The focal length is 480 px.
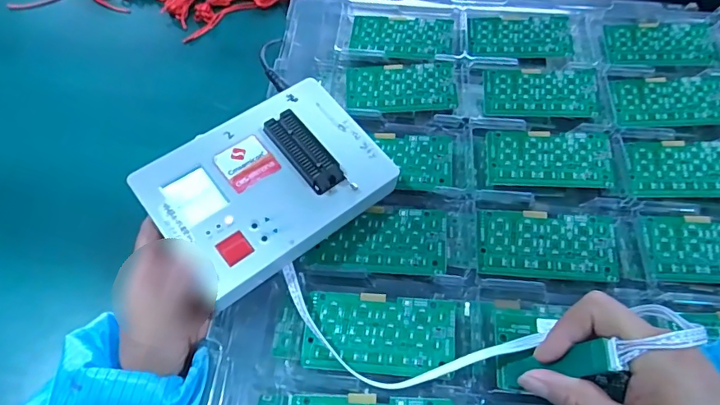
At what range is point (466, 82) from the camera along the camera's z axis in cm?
41.3

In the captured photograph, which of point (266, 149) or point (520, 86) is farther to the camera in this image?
point (520, 86)

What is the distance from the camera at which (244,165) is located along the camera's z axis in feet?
1.044

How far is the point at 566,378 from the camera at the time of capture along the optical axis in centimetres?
24.1

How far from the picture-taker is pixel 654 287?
1.032ft

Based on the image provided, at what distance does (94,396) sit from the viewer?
0.262 metres

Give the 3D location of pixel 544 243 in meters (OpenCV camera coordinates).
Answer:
(0.129, 0.029, 0.332)

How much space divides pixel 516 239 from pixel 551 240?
0.024 metres

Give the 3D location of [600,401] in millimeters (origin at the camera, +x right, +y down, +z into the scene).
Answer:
(116, 96, 230)

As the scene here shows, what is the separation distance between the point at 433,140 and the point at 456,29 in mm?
139

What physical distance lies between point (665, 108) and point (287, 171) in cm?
32.1

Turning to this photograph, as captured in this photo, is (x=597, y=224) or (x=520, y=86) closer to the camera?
(x=597, y=224)

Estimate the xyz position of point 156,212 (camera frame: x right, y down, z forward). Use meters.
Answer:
(-0.127, 0.006, 0.297)

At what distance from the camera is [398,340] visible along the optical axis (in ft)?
0.970

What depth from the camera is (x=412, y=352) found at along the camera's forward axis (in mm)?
293

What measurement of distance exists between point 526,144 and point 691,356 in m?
0.201

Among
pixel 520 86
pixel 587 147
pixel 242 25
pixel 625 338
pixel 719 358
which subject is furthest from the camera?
pixel 242 25

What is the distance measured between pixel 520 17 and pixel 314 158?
27.1 cm

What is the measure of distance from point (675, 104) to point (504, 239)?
20.5 centimetres

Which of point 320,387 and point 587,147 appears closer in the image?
point 320,387

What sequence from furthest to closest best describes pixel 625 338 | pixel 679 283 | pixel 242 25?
pixel 242 25
pixel 679 283
pixel 625 338

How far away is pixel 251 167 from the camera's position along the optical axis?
12.49 inches

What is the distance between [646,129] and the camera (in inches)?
15.07
